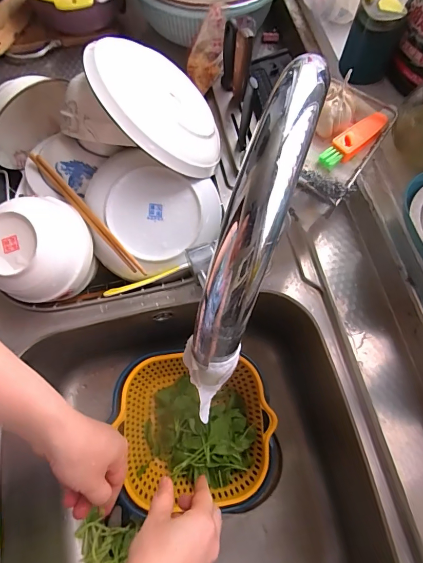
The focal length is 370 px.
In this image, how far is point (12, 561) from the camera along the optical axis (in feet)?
1.678

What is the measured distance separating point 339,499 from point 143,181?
1.713ft

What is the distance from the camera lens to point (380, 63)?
477 mm

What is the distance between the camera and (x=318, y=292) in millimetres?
466

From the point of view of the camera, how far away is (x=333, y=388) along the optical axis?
0.566 m

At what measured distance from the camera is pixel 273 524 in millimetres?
533

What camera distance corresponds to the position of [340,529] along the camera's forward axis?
0.511 metres

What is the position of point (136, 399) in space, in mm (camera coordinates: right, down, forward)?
(-109, 172, 538)

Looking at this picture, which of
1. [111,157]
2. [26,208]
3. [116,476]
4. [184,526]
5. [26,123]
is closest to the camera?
[184,526]

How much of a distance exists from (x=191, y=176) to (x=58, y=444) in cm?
31.7

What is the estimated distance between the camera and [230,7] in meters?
0.517

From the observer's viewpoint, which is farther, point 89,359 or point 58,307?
point 89,359

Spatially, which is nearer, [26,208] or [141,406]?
[26,208]

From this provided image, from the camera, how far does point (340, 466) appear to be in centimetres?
54.6

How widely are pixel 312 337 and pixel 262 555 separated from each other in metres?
0.316

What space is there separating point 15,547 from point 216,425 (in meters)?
0.330

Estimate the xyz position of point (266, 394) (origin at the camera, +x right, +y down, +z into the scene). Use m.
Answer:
(0.079, 0.164, 0.529)

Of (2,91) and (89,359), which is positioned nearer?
(2,91)

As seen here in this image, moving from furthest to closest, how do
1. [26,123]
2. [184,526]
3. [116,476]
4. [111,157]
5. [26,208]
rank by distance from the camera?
[26,123], [111,157], [26,208], [116,476], [184,526]

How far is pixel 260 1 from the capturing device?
52.6 centimetres

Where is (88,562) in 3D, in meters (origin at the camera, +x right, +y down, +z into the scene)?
(-0.165, 0.379, 0.497)

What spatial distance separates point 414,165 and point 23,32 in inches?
24.21
